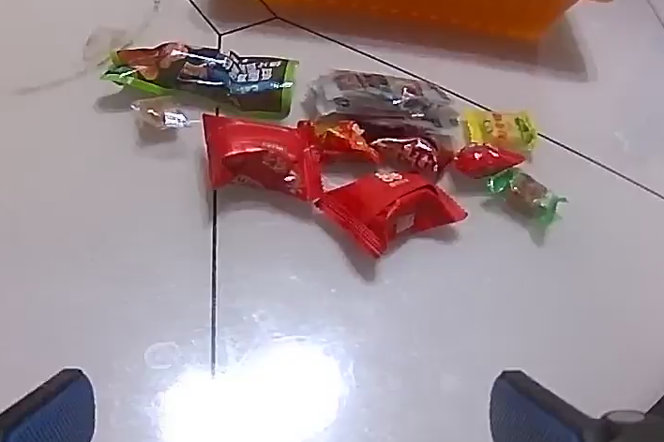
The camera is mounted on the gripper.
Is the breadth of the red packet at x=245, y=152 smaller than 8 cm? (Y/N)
Y.
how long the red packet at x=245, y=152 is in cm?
Somewhere around 6.2 cm.
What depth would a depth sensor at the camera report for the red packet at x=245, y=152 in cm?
It's 35.3 cm away.
